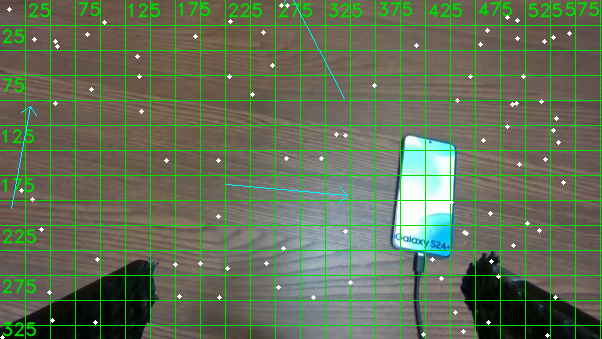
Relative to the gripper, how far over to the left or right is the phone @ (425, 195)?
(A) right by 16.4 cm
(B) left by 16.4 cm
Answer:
A
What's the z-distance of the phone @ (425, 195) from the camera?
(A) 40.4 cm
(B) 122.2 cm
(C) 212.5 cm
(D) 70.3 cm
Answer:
A
